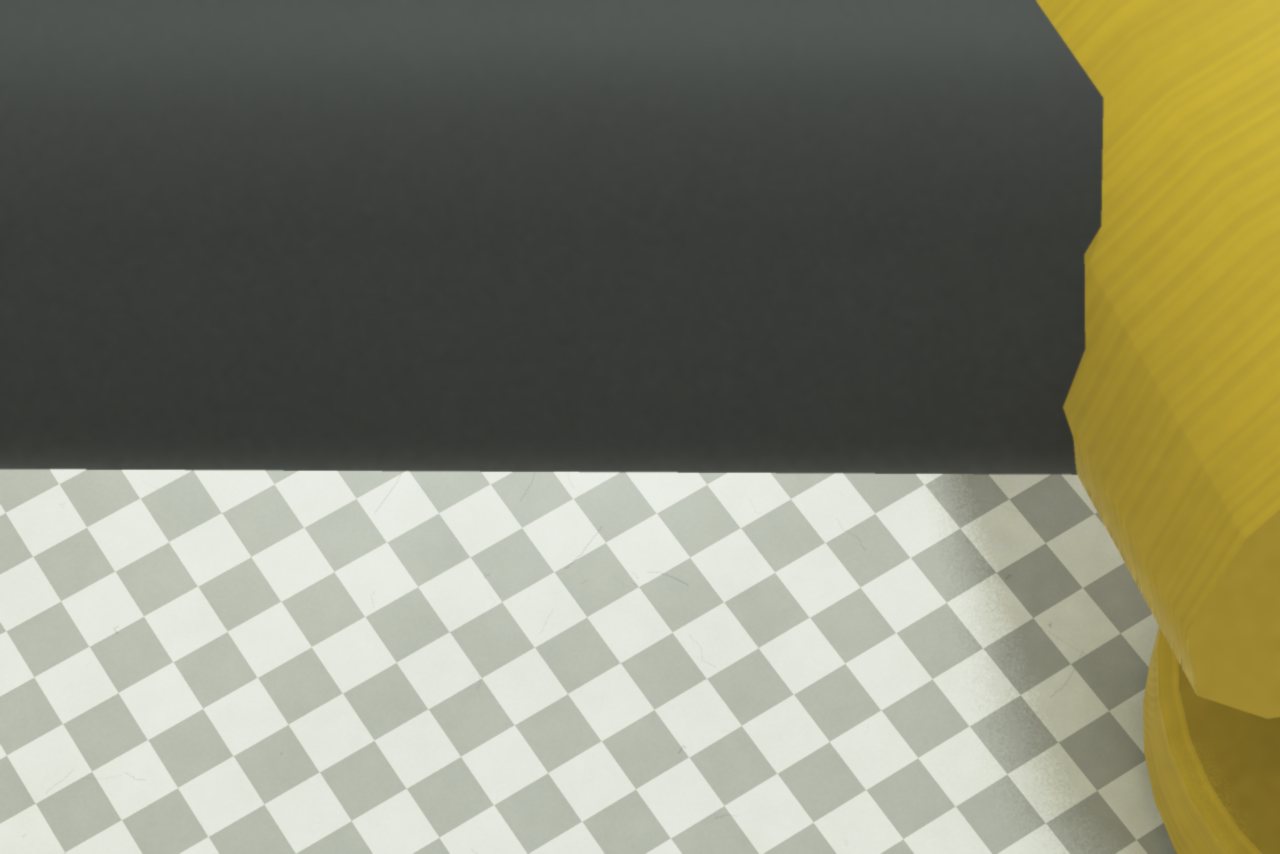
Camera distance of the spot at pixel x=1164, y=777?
Depth: 0.681 m.
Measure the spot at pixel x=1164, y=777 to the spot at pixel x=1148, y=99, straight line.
That's roughly 0.279 m.
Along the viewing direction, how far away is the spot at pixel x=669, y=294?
It's 0.454 m away.
